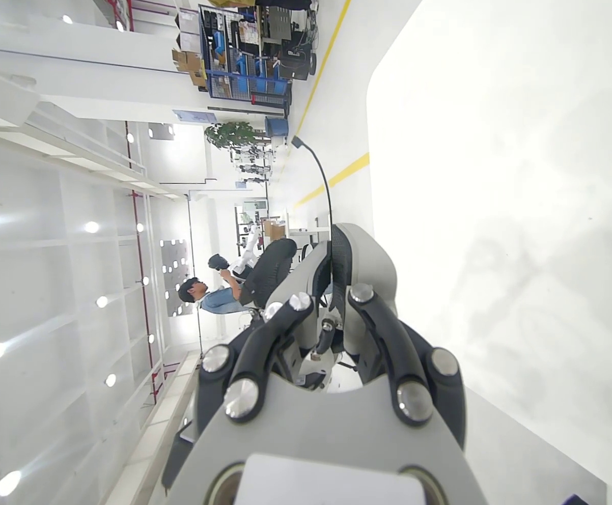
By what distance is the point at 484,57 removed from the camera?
0.761ft

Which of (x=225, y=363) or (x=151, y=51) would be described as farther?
(x=151, y=51)

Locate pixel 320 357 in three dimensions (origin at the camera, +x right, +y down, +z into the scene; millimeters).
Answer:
(14, 88, 198)

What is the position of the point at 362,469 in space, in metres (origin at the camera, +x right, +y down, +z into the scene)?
(0.013, 0.046, 0.051)

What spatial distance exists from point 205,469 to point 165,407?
24.376ft

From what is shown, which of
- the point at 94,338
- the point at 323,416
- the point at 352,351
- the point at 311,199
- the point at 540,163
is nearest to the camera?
the point at 323,416

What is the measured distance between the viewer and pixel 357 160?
2.009 metres

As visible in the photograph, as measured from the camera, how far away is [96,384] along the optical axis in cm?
458.1

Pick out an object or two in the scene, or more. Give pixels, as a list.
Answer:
- thin black zip tie (323, 174)

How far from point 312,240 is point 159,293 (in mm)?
5166

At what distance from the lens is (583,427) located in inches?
7.35

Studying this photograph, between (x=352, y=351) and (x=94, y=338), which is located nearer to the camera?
(x=352, y=351)

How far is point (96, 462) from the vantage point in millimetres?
4361

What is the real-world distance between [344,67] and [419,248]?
8.432 feet

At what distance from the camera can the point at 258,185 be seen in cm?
682.9

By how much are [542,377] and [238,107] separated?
17.702 ft

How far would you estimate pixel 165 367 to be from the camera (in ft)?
21.648

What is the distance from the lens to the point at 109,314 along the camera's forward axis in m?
5.039
